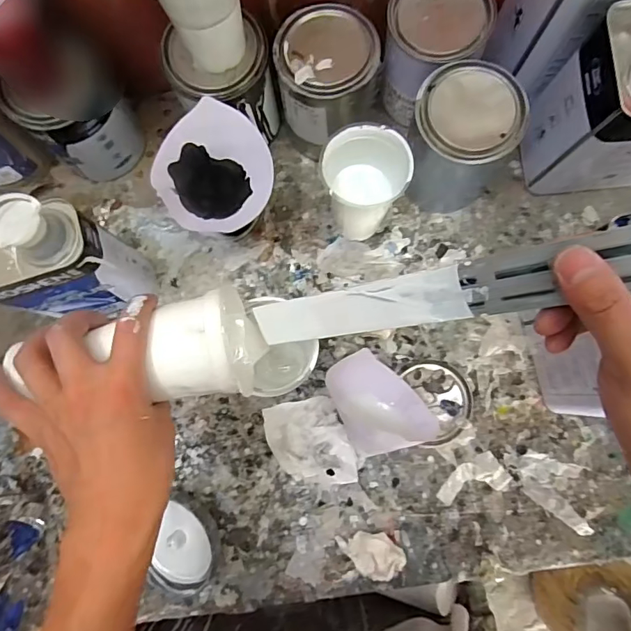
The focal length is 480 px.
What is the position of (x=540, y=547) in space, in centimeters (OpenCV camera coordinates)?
(24.4, 25.1, 51.6)

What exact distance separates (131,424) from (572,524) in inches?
18.82

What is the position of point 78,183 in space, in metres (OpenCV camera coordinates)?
(-0.296, -0.165, 0.594)

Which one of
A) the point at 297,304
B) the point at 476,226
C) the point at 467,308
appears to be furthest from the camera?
the point at 476,226

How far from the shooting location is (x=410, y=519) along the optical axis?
519 millimetres

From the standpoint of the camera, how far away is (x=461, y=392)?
52.9cm

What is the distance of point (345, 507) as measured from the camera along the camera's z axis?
1.699 feet

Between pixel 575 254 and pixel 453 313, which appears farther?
pixel 453 313

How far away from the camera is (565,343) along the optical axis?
9.56 inches

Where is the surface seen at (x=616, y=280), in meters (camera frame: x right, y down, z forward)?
(0.131, -0.015, 0.206)

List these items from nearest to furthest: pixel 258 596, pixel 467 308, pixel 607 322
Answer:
pixel 607 322 < pixel 467 308 < pixel 258 596

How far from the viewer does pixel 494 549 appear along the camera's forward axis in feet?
1.681

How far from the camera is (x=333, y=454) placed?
1.702ft

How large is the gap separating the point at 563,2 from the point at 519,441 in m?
0.435

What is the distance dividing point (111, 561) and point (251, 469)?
0.263 meters

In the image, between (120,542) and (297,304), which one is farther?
(297,304)

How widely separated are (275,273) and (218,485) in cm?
24.9

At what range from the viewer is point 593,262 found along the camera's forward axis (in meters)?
0.207

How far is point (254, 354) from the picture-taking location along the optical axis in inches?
15.31

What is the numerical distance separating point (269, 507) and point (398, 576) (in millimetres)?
156

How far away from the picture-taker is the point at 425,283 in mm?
267

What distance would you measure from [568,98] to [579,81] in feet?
0.061

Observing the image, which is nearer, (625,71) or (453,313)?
(453,313)
